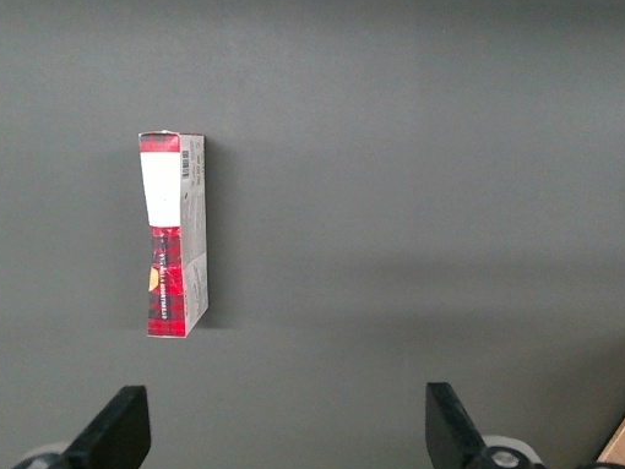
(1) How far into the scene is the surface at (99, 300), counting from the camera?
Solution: Around 571 mm
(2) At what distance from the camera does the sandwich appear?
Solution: No sandwich in view
